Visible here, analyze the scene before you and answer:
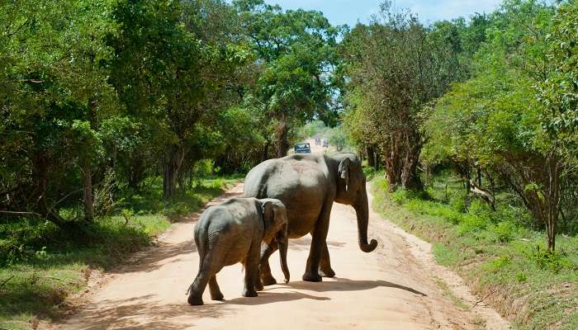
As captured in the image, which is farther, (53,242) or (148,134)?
(148,134)

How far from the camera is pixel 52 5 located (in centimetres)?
1210

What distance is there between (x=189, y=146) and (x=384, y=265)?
1915cm

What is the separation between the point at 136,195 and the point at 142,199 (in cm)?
213

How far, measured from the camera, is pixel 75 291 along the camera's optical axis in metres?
13.2

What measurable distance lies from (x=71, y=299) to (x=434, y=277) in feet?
30.7

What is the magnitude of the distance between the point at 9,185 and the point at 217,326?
8770 mm

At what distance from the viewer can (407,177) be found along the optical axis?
108ft

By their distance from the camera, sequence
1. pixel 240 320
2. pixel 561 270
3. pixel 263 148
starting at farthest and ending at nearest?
pixel 263 148 → pixel 561 270 → pixel 240 320

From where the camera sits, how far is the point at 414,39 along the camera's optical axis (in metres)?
31.7

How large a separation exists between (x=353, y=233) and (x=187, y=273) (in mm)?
8641

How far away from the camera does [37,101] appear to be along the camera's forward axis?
40.1 feet

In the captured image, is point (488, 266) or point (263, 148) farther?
point (263, 148)

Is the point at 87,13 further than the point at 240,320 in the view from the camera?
Yes

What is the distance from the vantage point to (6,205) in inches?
703

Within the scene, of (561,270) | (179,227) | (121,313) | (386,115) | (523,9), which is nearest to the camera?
(121,313)

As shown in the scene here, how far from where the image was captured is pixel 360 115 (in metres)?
35.3

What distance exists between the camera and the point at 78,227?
17.8 m

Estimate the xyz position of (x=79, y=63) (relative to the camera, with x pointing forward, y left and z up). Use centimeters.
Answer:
(1290, 408, 199)

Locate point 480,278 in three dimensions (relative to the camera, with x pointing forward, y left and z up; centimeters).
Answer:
(1600, -462, -274)

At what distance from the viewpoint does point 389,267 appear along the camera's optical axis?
1623 centimetres

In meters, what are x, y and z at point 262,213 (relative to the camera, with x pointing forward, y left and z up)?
(11.36, 0.45, -0.83)

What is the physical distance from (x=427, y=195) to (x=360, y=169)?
18.5 meters
